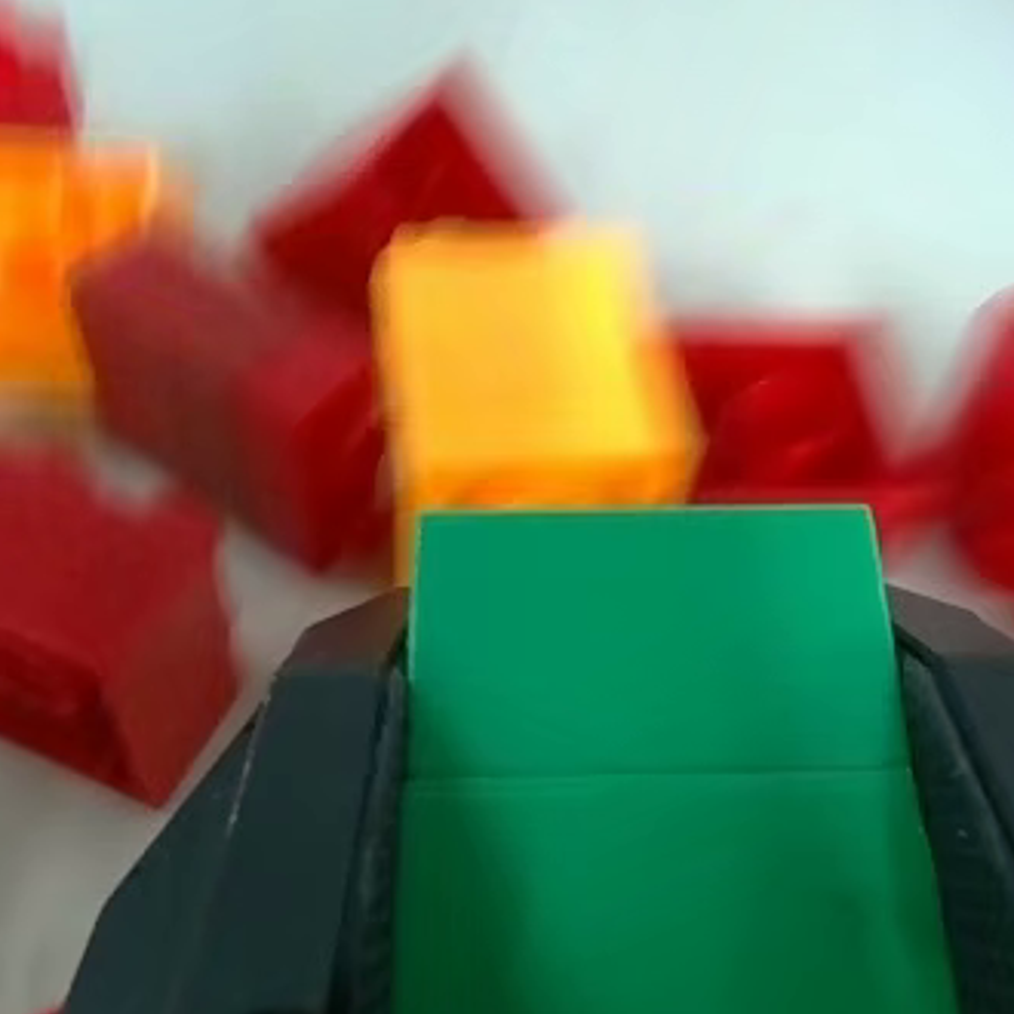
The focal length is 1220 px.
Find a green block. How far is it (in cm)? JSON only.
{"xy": [652, 637], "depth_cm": 8.1}
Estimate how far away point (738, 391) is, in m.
0.172
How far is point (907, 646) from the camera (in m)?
0.083
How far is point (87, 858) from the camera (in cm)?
14.6
